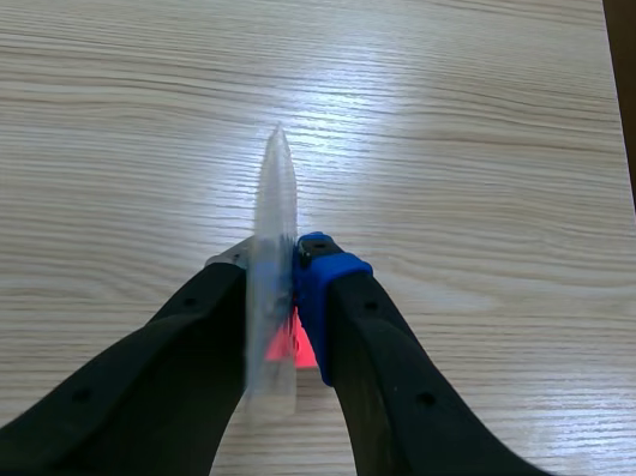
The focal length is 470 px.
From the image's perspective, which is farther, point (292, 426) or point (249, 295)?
point (292, 426)

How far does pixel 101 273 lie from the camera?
0.678ft

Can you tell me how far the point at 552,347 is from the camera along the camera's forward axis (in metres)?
0.230

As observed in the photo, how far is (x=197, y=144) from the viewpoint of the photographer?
0.738 ft

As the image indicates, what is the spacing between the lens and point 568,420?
0.220 metres

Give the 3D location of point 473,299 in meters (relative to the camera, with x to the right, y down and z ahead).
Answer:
(0.077, 0.030, 0.230)

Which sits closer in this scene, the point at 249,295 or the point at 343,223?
the point at 249,295

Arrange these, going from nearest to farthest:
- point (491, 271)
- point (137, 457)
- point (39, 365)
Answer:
point (137, 457) → point (39, 365) → point (491, 271)

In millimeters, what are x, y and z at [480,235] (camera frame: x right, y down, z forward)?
(84, -1, 238)

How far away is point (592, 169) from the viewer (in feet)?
0.835

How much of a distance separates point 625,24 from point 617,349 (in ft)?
0.679

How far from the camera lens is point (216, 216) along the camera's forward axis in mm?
218

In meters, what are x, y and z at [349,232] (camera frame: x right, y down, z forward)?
(0.015, -0.003, 0.225)

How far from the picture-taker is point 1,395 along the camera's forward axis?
0.192 meters

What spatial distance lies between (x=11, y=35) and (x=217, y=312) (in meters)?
0.215

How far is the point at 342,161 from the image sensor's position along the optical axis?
231 mm

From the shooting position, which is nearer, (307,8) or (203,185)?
(203,185)

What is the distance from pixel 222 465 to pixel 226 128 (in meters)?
0.152

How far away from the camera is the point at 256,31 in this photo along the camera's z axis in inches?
9.70

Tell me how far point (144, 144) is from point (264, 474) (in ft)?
0.516

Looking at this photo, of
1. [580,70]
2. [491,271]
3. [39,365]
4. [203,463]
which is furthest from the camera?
[580,70]

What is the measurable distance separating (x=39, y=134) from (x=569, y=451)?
28.9cm

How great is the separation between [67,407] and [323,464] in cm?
16.5
